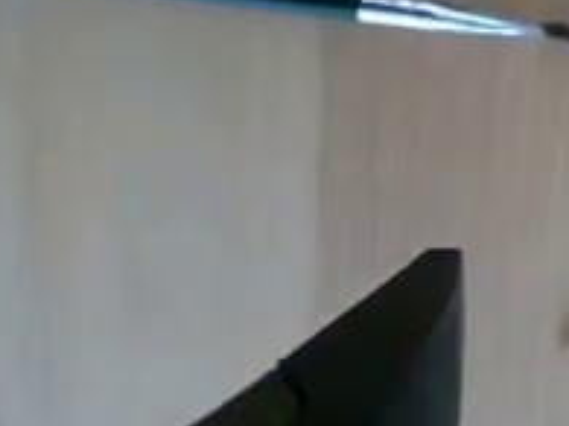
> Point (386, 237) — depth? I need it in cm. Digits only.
17.3
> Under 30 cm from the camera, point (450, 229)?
Yes.
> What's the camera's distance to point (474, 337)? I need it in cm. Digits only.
18.0
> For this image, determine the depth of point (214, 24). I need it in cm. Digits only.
16.0
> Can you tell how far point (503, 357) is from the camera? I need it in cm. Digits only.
18.2
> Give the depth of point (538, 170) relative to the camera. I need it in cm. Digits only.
16.5
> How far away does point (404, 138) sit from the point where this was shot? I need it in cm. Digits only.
16.5
